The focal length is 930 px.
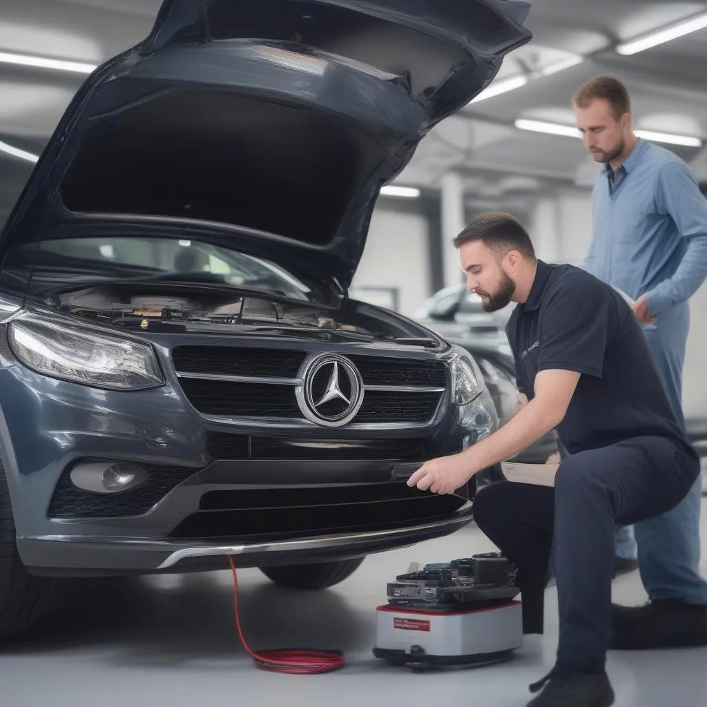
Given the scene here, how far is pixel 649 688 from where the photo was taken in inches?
71.8

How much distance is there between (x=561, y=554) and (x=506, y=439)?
256 mm

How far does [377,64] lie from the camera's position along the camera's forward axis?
239cm

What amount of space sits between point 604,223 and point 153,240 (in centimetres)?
140

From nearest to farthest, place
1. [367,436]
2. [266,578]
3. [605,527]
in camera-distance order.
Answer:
1. [605,527]
2. [367,436]
3. [266,578]

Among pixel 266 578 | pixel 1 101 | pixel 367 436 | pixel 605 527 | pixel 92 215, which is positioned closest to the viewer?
pixel 605 527

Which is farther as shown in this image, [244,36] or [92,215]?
[92,215]

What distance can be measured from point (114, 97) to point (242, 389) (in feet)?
2.46

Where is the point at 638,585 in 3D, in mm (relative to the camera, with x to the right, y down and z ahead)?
(877, 713, 2852)

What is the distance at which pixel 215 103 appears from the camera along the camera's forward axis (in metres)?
2.44

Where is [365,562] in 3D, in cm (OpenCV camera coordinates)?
(5, 78, 348)

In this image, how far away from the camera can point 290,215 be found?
118 inches

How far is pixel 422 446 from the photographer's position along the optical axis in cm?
228

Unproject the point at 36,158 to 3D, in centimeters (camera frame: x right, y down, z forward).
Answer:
(-78, -48, 227)

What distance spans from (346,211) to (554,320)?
1141 mm

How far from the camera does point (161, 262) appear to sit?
117 inches

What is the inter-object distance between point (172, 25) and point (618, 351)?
120 cm

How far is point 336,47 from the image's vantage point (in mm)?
2309

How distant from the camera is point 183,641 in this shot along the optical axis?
229 centimetres

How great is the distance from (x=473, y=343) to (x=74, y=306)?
7.20 ft

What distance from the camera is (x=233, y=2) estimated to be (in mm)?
2072

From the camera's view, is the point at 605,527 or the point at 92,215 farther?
the point at 92,215
